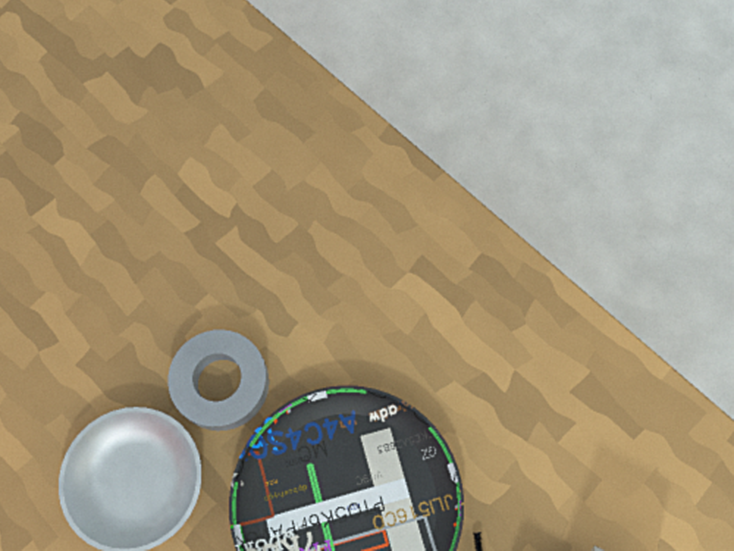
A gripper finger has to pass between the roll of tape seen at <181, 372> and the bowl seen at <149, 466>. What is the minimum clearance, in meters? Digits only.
0.006
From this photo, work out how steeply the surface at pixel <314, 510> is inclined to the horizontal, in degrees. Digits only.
0
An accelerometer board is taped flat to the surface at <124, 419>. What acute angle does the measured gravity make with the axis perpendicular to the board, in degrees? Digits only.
47
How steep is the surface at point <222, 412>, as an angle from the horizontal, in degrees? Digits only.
0
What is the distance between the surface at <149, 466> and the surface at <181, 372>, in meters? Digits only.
0.064
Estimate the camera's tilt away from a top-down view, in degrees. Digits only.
19
